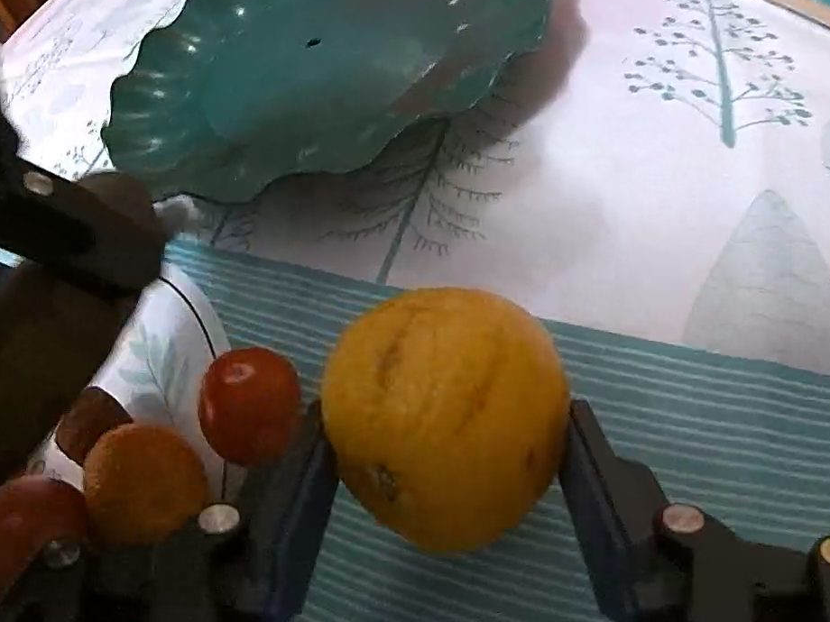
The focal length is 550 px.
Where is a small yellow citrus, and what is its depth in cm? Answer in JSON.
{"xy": [444, 390], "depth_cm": 9.4}
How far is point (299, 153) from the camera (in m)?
0.220
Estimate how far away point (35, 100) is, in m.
0.350
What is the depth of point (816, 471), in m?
0.125
